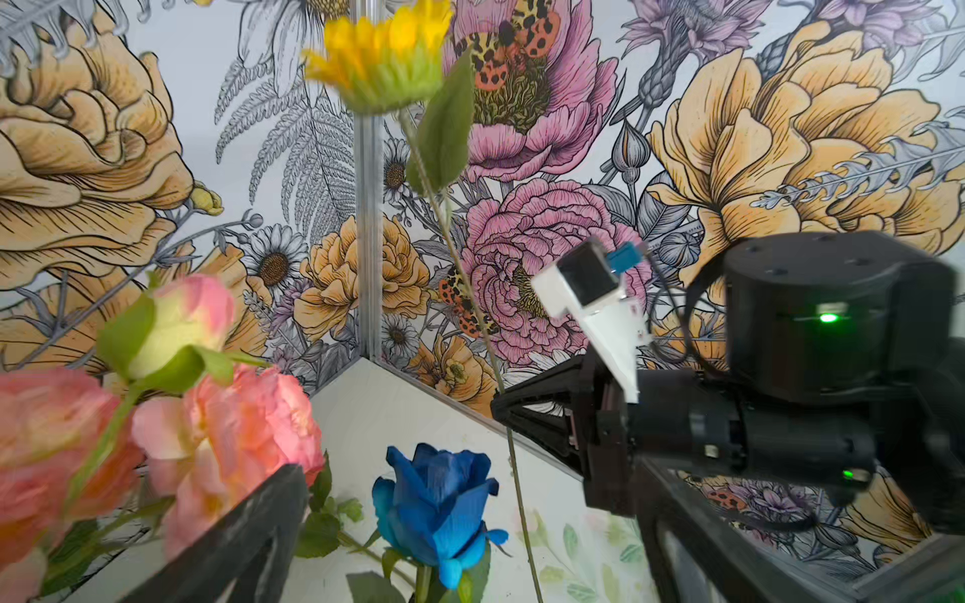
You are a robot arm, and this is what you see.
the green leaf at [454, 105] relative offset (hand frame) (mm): left 10 / up 89 / forward 145
